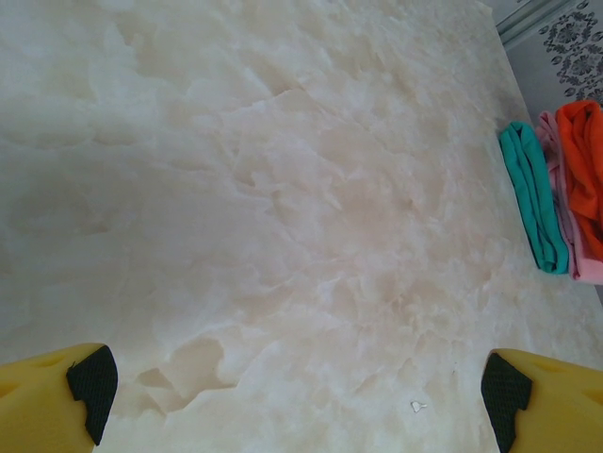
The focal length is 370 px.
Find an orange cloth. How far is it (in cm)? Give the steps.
Pixel: (578, 118)
Edges: (579, 101), (579, 227)
Apparent size = 227 − 101 = 126 px
True size ≈ 14.5 cm
Depth = focal length × true size ÷ apparent size = 370 × 14.5 ÷ 126 = 42.6 cm
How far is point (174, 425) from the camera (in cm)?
15.9
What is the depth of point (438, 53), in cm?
43.9
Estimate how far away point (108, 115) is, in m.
0.183
